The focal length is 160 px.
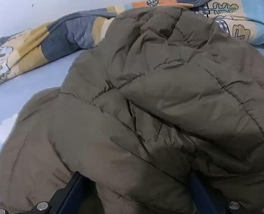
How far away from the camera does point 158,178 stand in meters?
0.093

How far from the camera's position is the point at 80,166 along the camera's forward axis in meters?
0.098

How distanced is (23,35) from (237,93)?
0.767m

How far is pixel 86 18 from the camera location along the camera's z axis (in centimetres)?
43.5

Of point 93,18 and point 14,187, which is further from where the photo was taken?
point 93,18

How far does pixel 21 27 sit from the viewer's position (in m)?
0.770

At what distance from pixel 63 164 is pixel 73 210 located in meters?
0.041

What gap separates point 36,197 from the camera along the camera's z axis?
0.093 m

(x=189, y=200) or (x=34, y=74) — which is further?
(x=34, y=74)

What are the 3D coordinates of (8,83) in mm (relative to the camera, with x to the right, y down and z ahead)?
(-438, -104, 447)

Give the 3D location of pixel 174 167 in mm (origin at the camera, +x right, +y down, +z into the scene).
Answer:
(28, 40, 99)

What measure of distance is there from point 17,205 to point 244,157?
0.183 meters

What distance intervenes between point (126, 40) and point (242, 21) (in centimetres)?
53.9

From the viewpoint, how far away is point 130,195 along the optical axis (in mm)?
87

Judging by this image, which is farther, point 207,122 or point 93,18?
point 93,18

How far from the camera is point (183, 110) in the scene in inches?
3.73

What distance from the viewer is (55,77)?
0.390 m
